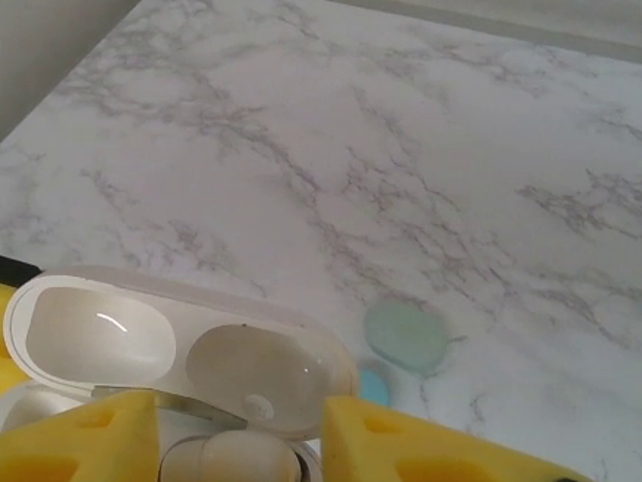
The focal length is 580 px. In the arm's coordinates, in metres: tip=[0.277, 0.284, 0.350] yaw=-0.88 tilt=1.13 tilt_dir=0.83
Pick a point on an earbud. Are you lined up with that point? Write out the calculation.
Earbud: pixel (230, 481)
Spot straight below the gripper: (239, 420)
Error right in the image: about -0.001 m
Error up in the image: about -0.009 m
Image right, in the arm's axes = (cos(yaw), sin(yaw)) = (cos(-0.88), sin(-0.88)) = (0.637, -0.771)
Image up, in the arm's axes = (-sin(yaw), cos(yaw)) = (0.771, 0.637)
Move = error right * image right + error up * image up = -0.001 * (0.637, -0.771) + (-0.009) * (0.771, 0.637) = (-0.008, -0.005) m
Target = tip + move = (0.277, 0.284) + (-0.008, -0.005) = (0.269, 0.279) m
Length of the move = sqrt((-0.008)^2 + (-0.005)^2) = 0.009 m
Lined up (within 0.02 m)? 0.009 < 0.02, so yes
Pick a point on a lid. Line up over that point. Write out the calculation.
Lid: pixel (84, 327)
Spot straight below the gripper: (239, 420)
Error right in the image: about -0.023 m
Error up in the image: about 0.014 m
Image right, in the arm's axes = (cos(yaw), sin(yaw)) = (cos(-0.88), sin(-0.88)) = (0.637, -0.771)
Image up, in the arm's axes = (-sin(yaw), cos(yaw)) = (0.771, 0.637)
Move = error right * image right + error up * image up = -0.023 * (0.637, -0.771) + 0.014 * (0.771, 0.637) = (-0.004, 0.027) m
Target = tip + move = (0.277, 0.284) + (-0.004, 0.027) = (0.273, 0.311) m
Length of the move = sqrt((-0.004)^2 + 0.027^2) = 0.027 m
Lined up to begin with (within 0.02 m)? 0.027 >= 0.02, so no
